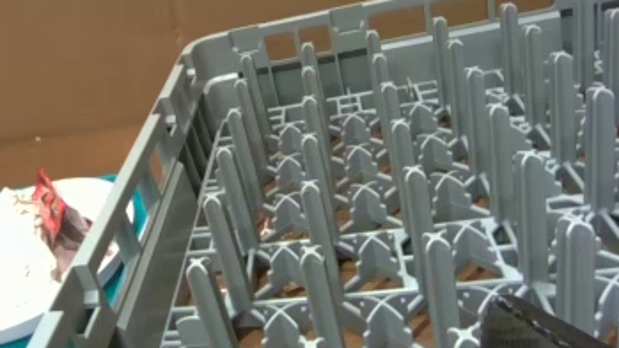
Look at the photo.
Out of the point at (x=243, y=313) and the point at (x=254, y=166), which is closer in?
The point at (x=243, y=313)
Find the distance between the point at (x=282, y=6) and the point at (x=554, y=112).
28.6 cm
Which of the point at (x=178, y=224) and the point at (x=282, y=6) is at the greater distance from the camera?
The point at (x=282, y=6)
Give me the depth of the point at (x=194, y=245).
41.9 cm
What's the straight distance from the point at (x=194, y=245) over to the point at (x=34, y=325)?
12.1 cm
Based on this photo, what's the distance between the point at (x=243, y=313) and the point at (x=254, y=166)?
11.9 cm
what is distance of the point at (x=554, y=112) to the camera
42.0 cm
